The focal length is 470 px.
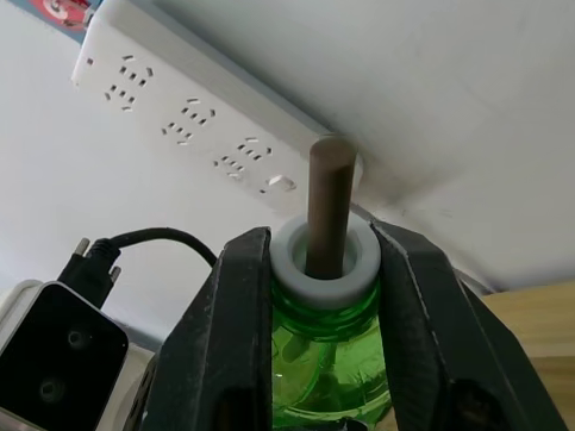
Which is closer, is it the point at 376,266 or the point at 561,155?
the point at 376,266

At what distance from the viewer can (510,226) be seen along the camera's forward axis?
31.9 centimetres

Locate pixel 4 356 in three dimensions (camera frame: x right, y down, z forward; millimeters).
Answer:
(-84, 42, 138)

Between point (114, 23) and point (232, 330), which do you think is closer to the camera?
point (232, 330)

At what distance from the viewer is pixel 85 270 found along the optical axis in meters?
0.19

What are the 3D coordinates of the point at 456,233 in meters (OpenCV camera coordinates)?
(0.126, 0.014, 0.349)

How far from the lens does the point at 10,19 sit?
1.042ft

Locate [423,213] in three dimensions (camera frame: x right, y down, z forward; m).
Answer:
(0.099, -0.001, 0.341)

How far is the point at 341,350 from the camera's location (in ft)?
0.31

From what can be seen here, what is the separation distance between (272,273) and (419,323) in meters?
0.03

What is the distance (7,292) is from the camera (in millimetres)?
161

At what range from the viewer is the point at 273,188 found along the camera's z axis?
1.064 feet

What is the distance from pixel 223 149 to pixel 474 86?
0.16 meters

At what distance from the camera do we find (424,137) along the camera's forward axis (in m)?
0.28

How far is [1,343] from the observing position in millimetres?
141

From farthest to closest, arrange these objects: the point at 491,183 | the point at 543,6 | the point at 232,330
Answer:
the point at 491,183 → the point at 543,6 → the point at 232,330

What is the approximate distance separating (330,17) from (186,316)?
0.642 ft

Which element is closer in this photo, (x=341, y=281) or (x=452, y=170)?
(x=341, y=281)

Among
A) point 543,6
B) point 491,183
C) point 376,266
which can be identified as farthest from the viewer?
point 491,183

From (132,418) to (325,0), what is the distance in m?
0.20

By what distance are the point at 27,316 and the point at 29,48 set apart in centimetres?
27.1

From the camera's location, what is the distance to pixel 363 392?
0.10 metres

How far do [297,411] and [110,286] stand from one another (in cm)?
12.9
